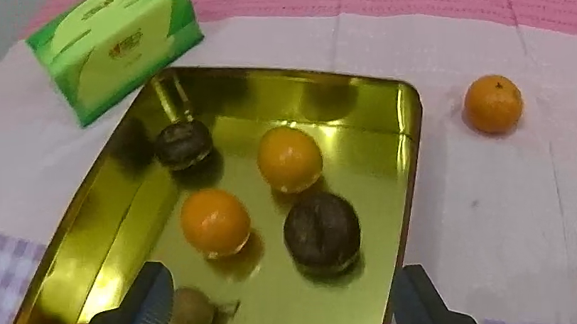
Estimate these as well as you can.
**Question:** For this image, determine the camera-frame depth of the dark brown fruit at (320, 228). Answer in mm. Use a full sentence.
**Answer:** The dark brown fruit at (320, 228) sits 212 millimetres from the camera.

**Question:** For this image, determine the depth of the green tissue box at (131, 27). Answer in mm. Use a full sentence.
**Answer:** The green tissue box at (131, 27) sits 321 millimetres from the camera.

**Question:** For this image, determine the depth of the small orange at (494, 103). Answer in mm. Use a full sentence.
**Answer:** The small orange at (494, 103) sits 244 millimetres from the camera.

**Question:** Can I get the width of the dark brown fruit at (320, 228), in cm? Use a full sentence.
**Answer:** The span of the dark brown fruit at (320, 228) from edge to edge is 3.9 centimetres.

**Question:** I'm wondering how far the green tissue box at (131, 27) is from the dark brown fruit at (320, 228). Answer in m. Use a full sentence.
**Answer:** The dark brown fruit at (320, 228) and the green tissue box at (131, 27) are 0.223 metres apart.

